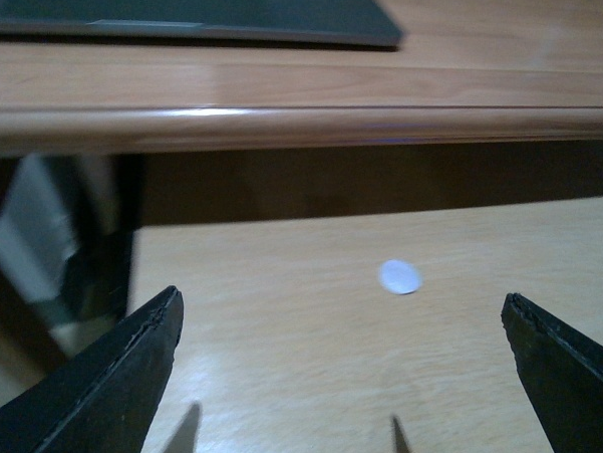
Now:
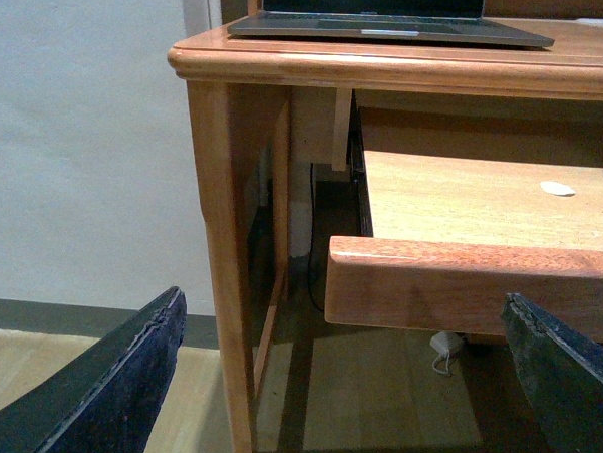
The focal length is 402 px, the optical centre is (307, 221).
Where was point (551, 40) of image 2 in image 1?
[403, 34]
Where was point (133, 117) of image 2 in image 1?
out of view
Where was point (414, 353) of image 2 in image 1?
hidden
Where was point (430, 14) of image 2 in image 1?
out of view
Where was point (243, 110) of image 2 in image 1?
out of view
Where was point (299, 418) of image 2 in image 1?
hidden
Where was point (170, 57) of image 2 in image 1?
out of view
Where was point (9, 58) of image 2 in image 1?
out of view
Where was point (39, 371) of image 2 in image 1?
out of view
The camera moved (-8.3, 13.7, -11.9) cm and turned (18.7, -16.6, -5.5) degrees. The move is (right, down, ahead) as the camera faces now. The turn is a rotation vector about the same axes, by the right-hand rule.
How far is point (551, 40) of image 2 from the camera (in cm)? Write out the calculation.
In image 1: (403, 34)
Lens distortion: small
With the camera's turn undone = (403, 34) rotated by (-18.7, 16.6, 5.5) degrees = (537, 181)
Shift in y = 181 - 40 = 141 px
Pixels from centre = 181 - 221 = -40 px
Depth = (focal length · move down - pixels from centre · move ahead) / shift = (402 · 13.7 - (-40) · (-11.9)) / 141 = (5507.4 - 476) / 141 = 5031.4 / 141 = 35.7 cm
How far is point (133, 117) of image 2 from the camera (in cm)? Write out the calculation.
In image 1: out of view, so can't triangulate
Depth ≈ 66.9 cm
